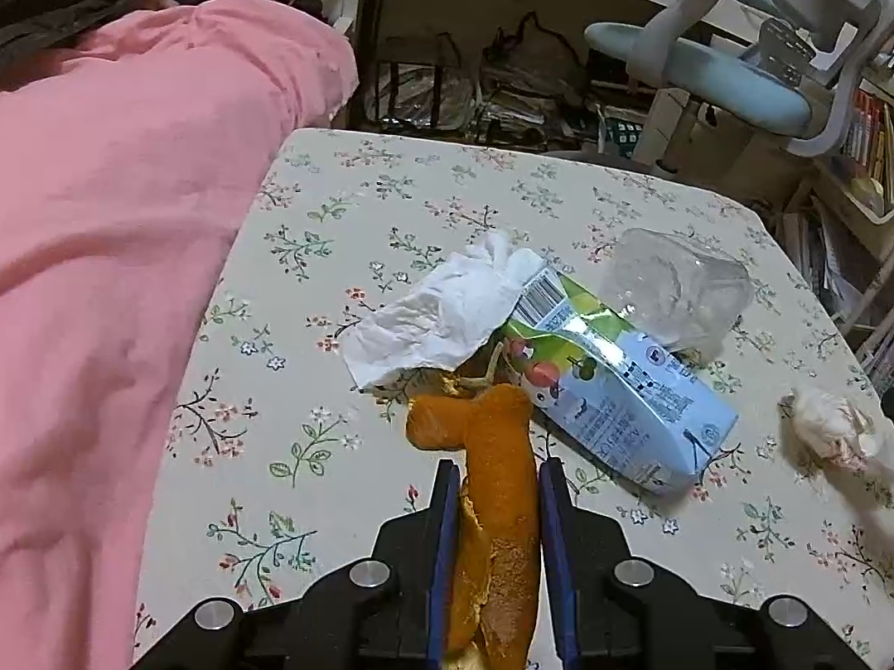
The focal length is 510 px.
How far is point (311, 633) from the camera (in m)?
0.060
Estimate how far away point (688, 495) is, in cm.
24.9
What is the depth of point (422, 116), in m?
1.388
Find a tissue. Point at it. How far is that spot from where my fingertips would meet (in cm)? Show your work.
Where the fingertips would meet: pixel (491, 481), depth ≈ 13.1 cm
Tissue: pixel (466, 296), depth ≈ 24.1 cm
Forward = object depth − fingertip depth = 24.1 − 13.1 = 11.0 cm
Right of the fingertips ≈ -1.2 cm
Down from the fingertips ≈ -5.9 cm
Straight-line distance = √(forward² + right² + down²) = √(11.0² + (-1.2)² + (-5.9)²) = 12.5 cm
